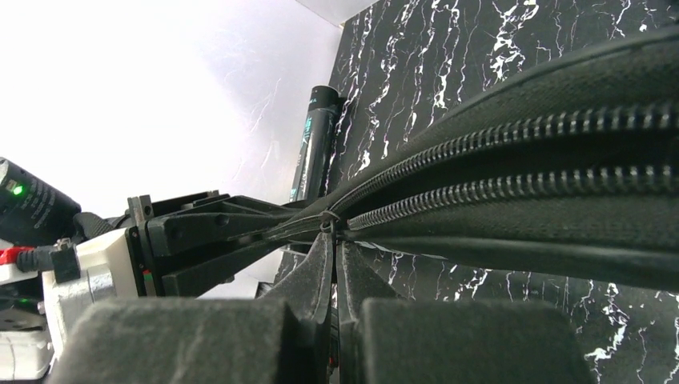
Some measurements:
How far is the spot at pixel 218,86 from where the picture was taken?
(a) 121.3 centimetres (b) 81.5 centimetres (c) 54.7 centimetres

(b)

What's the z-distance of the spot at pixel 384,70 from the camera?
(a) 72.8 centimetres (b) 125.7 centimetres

(a)

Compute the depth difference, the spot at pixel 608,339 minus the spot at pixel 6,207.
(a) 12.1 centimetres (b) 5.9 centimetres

(a)

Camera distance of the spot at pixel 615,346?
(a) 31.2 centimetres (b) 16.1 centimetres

(a)

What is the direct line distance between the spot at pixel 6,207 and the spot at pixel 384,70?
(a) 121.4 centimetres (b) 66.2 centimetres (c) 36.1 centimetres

(b)

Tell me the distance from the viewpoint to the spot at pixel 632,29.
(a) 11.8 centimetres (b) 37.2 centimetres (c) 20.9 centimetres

(b)

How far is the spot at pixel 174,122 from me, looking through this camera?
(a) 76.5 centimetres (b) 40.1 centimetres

(a)

